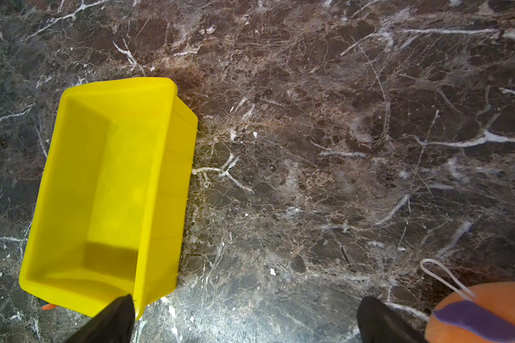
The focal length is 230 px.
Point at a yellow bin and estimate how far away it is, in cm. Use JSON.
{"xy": [103, 248], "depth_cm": 31.6}
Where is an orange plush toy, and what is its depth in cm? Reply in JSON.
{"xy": [497, 327], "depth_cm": 12.7}
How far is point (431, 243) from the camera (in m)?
0.210
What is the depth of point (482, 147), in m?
0.210
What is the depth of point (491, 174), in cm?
20.4
